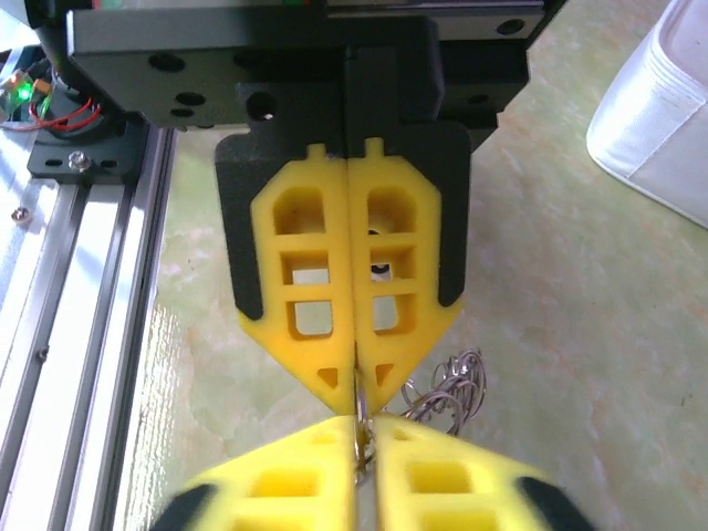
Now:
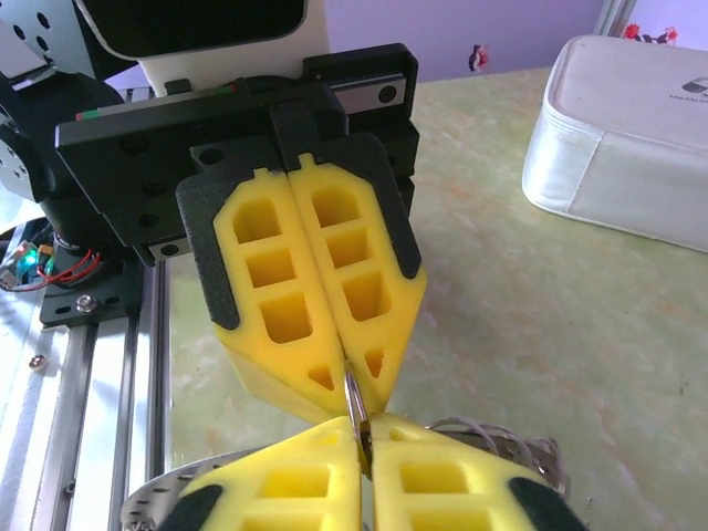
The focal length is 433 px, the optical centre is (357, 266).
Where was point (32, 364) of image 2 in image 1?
[15, 216]
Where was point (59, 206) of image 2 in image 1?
[57, 38]
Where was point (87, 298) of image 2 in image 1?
[81, 155]
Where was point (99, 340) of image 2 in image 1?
[89, 204]
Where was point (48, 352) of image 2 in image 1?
[33, 206]
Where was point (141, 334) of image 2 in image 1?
[135, 207]
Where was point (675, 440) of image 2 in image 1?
[659, 449]
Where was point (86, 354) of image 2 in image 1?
[74, 217]
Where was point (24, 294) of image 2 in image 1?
[14, 134]
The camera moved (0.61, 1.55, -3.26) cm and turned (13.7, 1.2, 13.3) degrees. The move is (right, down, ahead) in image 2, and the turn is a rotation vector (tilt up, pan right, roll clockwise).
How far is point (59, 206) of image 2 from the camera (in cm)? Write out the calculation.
In image 1: (57, 38)
Lens distortion: small
With the camera's turn undone = (57, 38) rotated by (-13.7, -1.2, -13.3) degrees = (35, 223)
Parallax in x = 35 - 59 = -24 px
Pixels from centre = 35 - 357 = -322 px
Depth = (focal length × move right - pixels from centre × move ahead) / parallax = (433 × 0.61 - (-322) × (-3.26)) / (-24) = (264.13 - 1049.72) / (-24) = -785.59 / (-24) = 32.7 cm
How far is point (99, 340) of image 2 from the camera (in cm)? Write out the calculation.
In image 1: (89, 204)
Lens distortion: small
With the camera's turn undone = (89, 204) rotated by (-13.7, -1.2, -13.3) degrees = (78, 373)
Parallax in y = 373 - 340 = 33 px
Pixels from centre = 373 - 266 = 107 px
Depth = (focal length × move down - pixels from centre × move ahead) / parallax = (433 × 1.55 - 107 × (-3.26)) / 33 = (671.15 - (-348.82)) / 33 = 1019.97 / 33 = 30.9 cm
